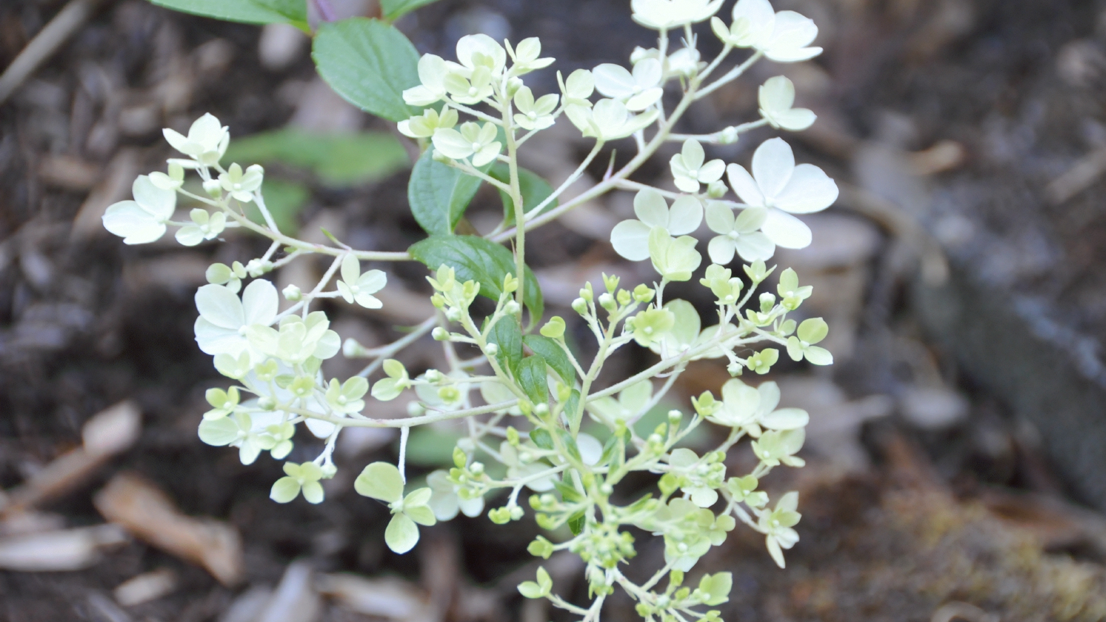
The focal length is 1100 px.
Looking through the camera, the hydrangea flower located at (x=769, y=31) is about 30 cm away.
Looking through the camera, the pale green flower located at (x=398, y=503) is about 28 cm away.
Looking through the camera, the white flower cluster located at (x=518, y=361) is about 29 cm away.
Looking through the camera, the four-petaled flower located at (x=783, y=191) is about 31 cm away.
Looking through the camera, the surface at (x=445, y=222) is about 33 cm away.
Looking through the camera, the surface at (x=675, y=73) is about 29 cm away.
